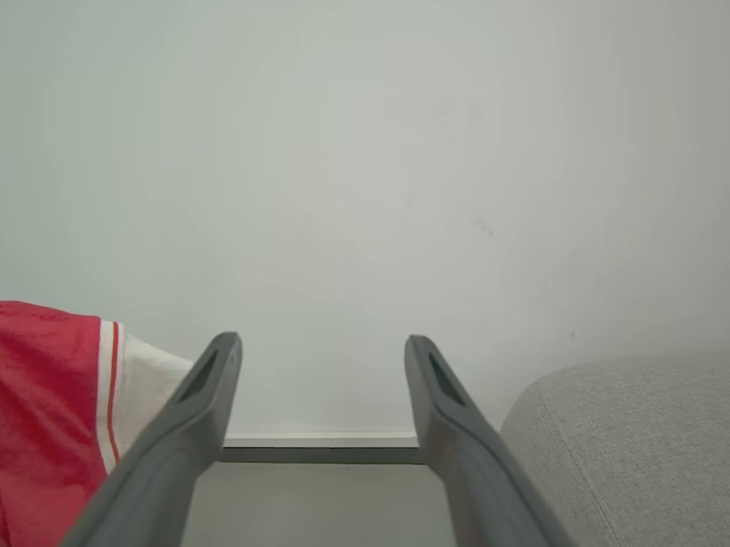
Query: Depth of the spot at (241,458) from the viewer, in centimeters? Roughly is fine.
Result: 79
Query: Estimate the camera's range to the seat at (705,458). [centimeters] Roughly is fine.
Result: 29
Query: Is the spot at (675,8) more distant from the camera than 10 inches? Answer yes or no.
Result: yes
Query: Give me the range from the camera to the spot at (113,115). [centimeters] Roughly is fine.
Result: 62
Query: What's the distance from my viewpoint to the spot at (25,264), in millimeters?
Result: 700
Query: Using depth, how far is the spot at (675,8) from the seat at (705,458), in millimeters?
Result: 527
